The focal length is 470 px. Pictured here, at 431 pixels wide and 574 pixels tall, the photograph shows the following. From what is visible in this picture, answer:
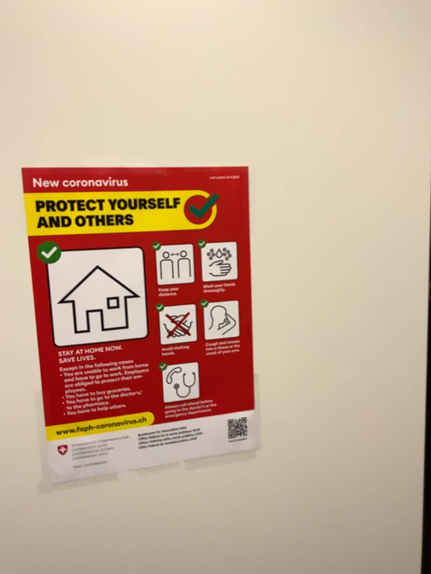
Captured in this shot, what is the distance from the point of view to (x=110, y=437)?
2.17 ft

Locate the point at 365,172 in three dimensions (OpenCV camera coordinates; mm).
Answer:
(228, -163, 714)

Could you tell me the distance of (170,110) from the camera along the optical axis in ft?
2.05

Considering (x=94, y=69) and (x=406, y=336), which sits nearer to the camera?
(x=94, y=69)

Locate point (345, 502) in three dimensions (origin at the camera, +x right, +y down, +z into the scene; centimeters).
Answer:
(21, 36, 78)

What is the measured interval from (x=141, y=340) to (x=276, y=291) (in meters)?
0.21

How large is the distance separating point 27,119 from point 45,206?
0.11 metres

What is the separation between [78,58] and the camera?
59 cm

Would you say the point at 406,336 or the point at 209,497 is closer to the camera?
the point at 209,497

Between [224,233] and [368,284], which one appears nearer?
[224,233]

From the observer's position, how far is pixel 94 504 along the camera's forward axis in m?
0.67

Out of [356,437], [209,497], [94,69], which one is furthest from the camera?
[356,437]

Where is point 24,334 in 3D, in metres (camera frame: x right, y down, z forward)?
(-0.25, 0.07, 0.62)

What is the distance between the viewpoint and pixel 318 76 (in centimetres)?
67

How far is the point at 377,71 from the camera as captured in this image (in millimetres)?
697

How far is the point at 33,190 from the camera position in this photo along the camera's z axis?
60cm

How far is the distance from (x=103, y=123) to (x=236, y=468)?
53 cm

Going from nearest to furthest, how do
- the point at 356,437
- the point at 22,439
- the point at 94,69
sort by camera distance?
1. the point at 94,69
2. the point at 22,439
3. the point at 356,437

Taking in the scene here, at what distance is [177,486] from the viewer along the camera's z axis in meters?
0.70

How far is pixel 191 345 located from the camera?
26.6 inches

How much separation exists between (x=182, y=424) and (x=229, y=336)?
144 millimetres

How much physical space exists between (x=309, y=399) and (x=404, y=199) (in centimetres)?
34

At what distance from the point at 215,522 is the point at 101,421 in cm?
25
